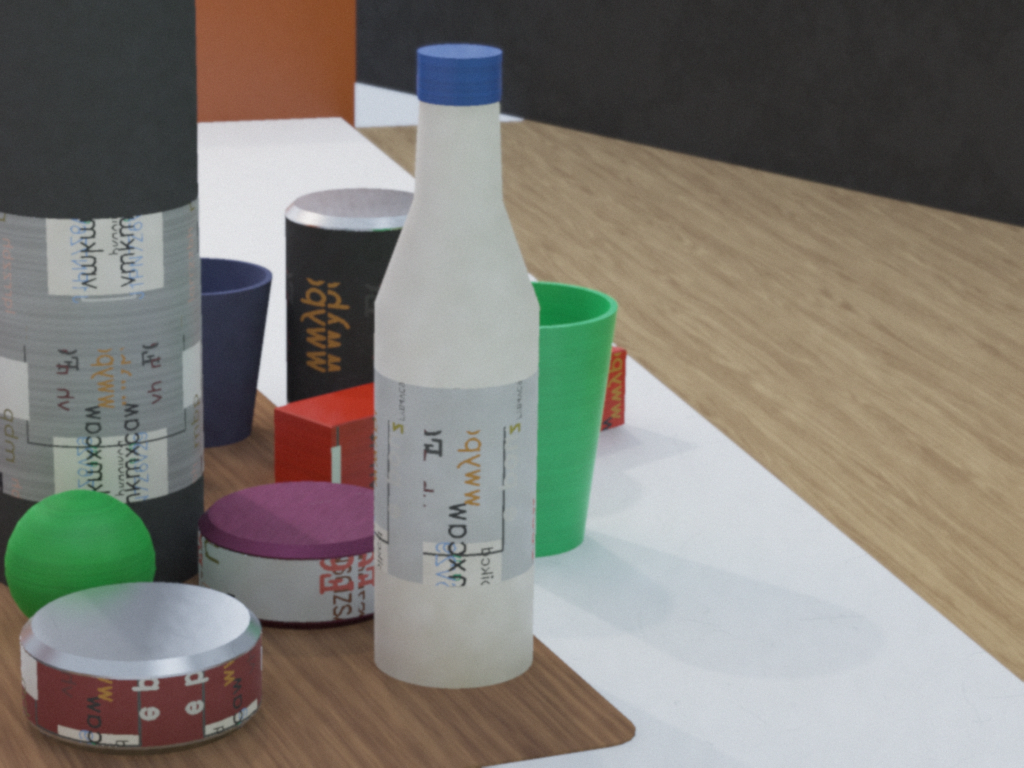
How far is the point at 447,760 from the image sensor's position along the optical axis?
3.091ft

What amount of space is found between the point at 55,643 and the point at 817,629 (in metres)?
0.305

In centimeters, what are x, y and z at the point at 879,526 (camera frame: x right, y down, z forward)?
(45.7, 17.7, 339.2)

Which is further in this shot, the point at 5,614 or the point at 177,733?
the point at 5,614

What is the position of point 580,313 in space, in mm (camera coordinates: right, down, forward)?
(29, -30, 1167)

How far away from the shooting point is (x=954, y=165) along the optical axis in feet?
16.701

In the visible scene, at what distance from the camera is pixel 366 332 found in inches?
49.72

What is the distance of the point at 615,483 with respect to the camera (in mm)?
1240

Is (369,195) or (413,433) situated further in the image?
(369,195)

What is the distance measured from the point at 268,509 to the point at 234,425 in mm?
199

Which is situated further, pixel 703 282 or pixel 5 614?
pixel 703 282

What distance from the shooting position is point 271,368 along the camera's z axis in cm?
141.2

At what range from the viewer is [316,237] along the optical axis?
1256 millimetres

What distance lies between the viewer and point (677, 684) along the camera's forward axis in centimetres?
101.4

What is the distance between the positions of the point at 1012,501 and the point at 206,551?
100.18 inches

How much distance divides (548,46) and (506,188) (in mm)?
682

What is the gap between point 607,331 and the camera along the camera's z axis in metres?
1.126

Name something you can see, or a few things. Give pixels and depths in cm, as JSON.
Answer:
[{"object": "bottle", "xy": [455, 401], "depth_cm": 97.2}, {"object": "ball", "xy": [75, 548], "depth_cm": 101.5}]
